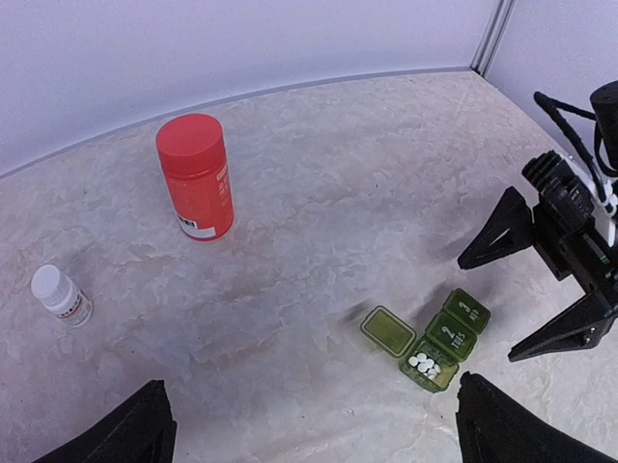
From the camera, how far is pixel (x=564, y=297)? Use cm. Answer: 30.3 centimeters.
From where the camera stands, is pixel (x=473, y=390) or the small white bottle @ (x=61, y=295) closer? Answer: Pixel (x=473, y=390).
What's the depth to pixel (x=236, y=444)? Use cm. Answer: 20.8 centimeters.
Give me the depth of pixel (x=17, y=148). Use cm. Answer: 34.9 centimeters.
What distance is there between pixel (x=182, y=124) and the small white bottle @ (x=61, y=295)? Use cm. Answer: 16.2 centimeters.
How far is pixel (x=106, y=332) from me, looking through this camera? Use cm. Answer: 24.3 centimeters.
